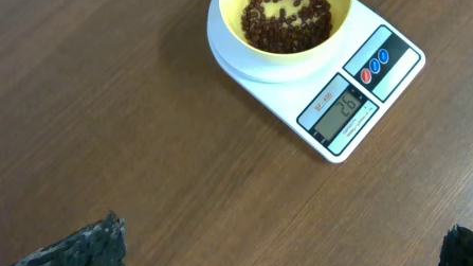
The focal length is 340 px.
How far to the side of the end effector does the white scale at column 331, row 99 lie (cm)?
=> 4.4 to the right
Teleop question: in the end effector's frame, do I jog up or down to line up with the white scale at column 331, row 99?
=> down
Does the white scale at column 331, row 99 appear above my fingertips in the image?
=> yes
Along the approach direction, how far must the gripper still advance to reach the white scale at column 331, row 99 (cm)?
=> 25.1
